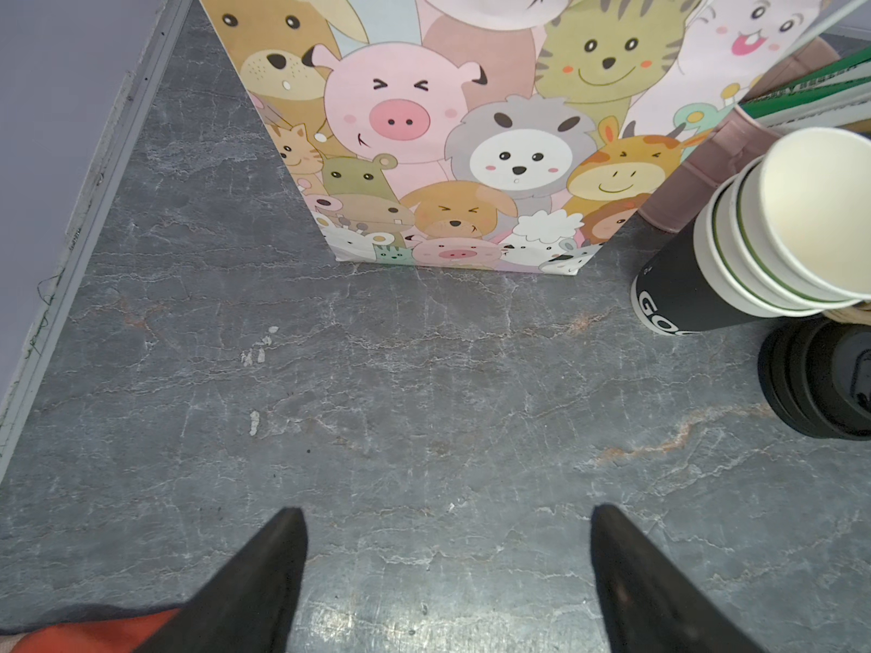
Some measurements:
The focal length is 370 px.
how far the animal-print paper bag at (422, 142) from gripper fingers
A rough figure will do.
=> 156 millimetres
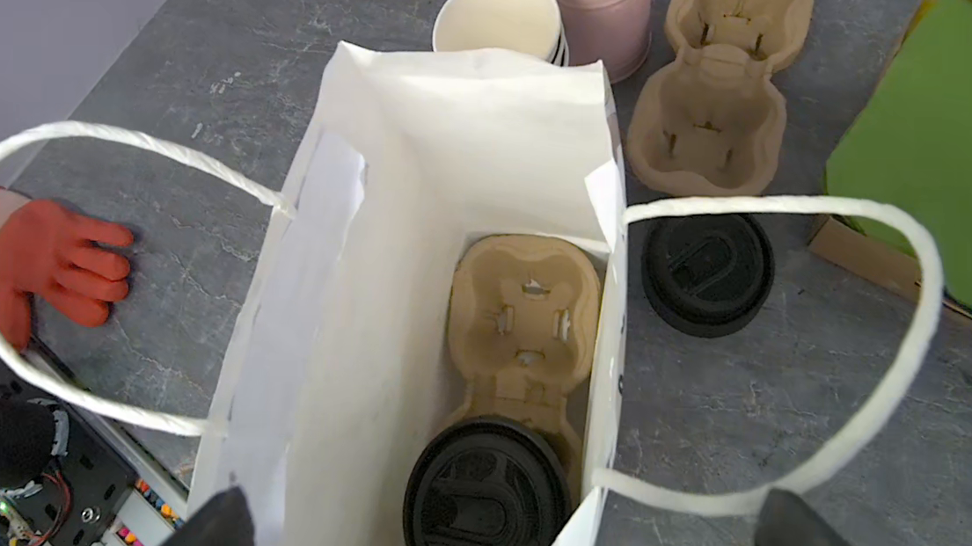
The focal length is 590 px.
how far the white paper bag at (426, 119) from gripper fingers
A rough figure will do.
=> 214 millimetres
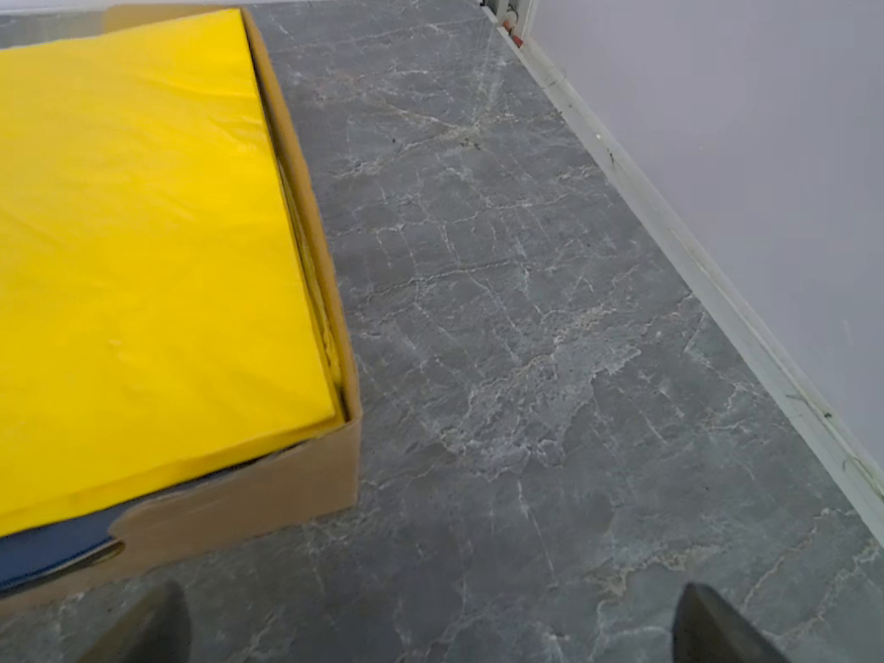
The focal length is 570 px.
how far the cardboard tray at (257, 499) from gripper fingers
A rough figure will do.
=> 75 millimetres
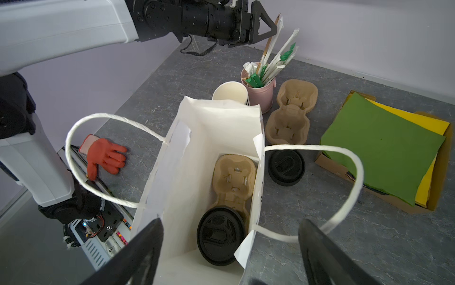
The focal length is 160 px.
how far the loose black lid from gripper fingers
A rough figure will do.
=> 330 millimetres
